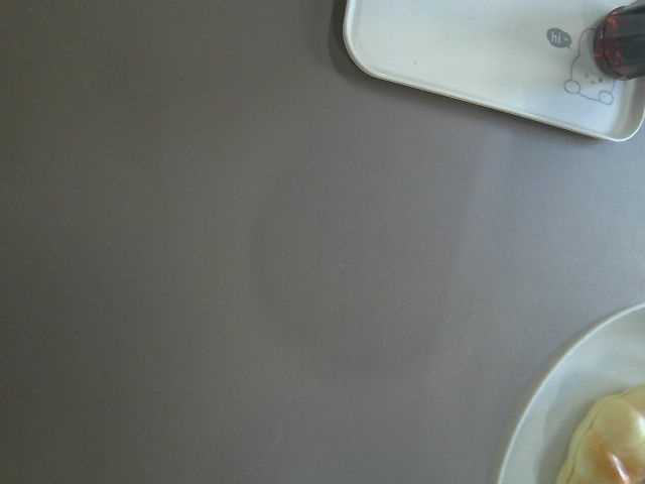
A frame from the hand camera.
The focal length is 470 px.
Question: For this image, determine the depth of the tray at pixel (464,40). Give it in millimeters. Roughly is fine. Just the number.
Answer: 386

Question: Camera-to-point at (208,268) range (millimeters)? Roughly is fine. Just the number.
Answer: 337

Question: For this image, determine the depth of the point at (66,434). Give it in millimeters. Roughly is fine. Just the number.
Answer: 317

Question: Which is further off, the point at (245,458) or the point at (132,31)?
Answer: point at (245,458)

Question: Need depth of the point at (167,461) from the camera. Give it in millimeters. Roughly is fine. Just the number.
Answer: 339

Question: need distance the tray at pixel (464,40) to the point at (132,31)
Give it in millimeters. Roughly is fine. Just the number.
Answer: 255

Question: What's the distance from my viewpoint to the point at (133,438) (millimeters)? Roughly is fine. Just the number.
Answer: 331

